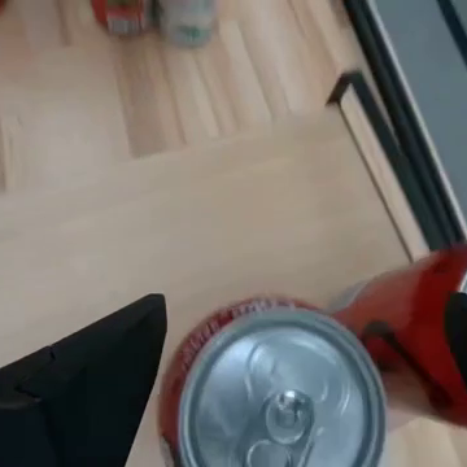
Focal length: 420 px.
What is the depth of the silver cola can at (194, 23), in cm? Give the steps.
True size ≈ 5.4 cm
Endpoints: (160, 23), (214, 23)
Size in the image = 214 - 160 = 54 px
Distance = focal length · true size / size in the image = 420 · 5.4 / 54 = 42.0 cm
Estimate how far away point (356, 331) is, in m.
0.168
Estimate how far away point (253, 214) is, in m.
0.251
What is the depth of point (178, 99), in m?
0.422
